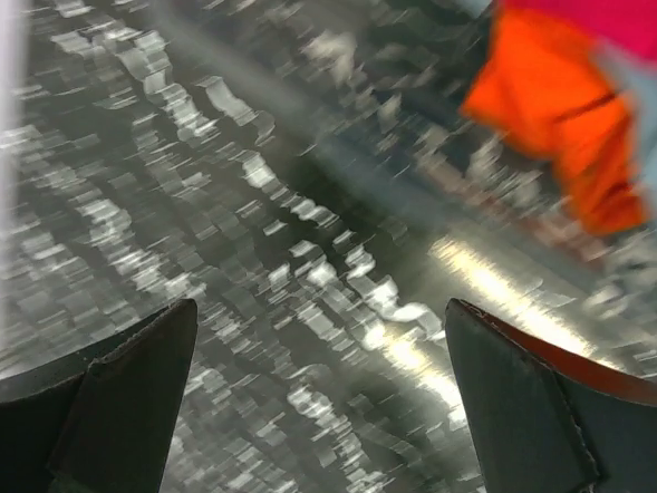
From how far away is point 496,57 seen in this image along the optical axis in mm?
252

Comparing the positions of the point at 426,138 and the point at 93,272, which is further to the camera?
the point at 93,272

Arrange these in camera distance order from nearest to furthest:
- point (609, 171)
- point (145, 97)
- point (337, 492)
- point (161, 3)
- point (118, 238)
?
1. point (609, 171)
2. point (161, 3)
3. point (145, 97)
4. point (337, 492)
5. point (118, 238)

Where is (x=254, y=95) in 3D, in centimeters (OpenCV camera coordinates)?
(-6.4, -13.0, 37.8)

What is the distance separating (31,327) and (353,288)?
645 mm

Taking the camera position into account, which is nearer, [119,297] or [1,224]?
[119,297]

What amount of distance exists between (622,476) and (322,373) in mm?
400

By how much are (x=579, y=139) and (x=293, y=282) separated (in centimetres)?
26.8

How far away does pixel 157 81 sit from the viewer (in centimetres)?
42.4

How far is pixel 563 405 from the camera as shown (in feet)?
0.254

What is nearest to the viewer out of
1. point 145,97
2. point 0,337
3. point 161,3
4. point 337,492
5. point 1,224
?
point 161,3

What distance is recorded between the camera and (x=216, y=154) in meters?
0.419

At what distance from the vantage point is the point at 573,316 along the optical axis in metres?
0.313

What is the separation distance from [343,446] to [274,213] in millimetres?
264

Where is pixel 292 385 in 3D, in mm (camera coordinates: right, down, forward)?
(-39, 152, 475)

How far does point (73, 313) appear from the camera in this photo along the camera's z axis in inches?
25.73

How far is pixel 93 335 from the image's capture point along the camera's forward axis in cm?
64.6

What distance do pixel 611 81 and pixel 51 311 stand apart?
771 mm

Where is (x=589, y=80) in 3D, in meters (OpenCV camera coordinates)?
(0.137, -0.087, 0.230)

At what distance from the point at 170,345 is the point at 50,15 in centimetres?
50.7

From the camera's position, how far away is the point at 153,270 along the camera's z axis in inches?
20.66

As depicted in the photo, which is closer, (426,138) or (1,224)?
(426,138)

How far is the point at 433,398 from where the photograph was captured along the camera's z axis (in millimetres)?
394
